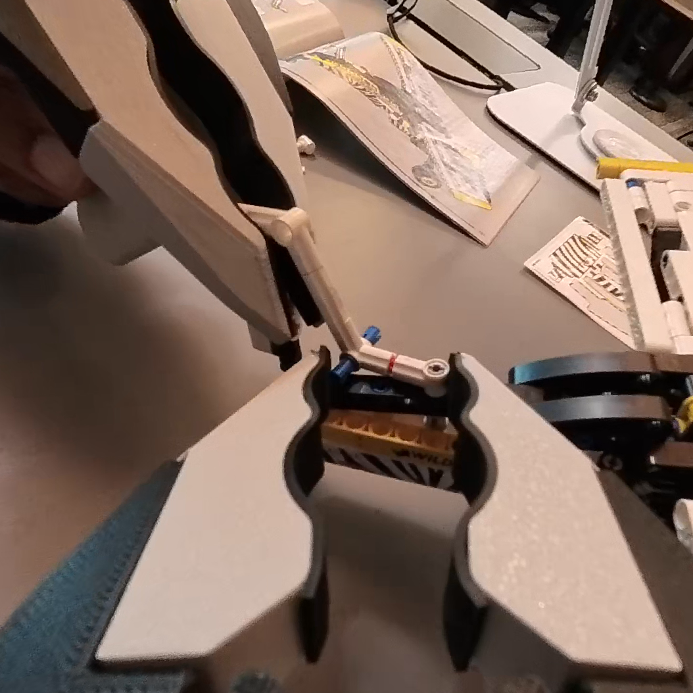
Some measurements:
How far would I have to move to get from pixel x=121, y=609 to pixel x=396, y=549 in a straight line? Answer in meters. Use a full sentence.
The distance from pixel x=121, y=609 to pixel x=396, y=549 is 0.124 m.

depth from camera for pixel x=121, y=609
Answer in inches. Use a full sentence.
The depth of pixel x=121, y=609 is 2.7 in.

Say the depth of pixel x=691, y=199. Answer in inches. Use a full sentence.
The z-distance from the camera to pixel x=691, y=199 is 7.9 in.

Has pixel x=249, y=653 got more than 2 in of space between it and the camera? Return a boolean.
True

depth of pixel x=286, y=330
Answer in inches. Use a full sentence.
Relative to the camera, pixel x=286, y=330 sits at a depth of 5.7 in.

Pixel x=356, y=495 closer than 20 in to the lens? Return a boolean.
True

